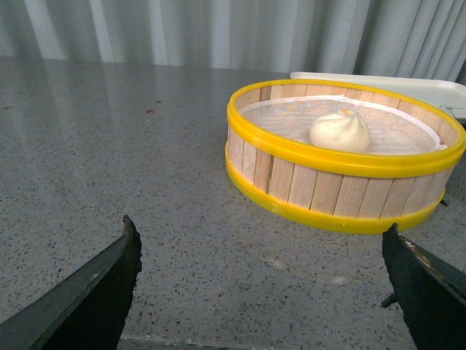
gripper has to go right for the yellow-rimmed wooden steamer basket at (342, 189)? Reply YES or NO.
YES.
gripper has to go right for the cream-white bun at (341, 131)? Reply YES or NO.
YES.
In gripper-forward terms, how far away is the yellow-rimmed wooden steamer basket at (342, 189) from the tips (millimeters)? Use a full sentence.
In the gripper's forward direction, the gap from the tips to the yellow-rimmed wooden steamer basket at (342, 189) measures 100 mm.
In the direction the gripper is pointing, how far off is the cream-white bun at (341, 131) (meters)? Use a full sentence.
Along where the gripper points, the separation between its tips and the cream-white bun at (341, 131) is 0.173 m.
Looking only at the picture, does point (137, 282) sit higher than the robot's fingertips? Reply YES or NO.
NO.
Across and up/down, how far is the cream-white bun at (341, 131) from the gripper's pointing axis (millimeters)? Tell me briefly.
You'd move 90 mm right and 25 mm down.
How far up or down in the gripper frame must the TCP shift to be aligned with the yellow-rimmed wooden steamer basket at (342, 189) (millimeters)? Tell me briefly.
Go 42 mm down.
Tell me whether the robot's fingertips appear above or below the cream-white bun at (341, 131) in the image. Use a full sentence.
The robot's fingertips appear below the cream-white bun at (341, 131) in the image.
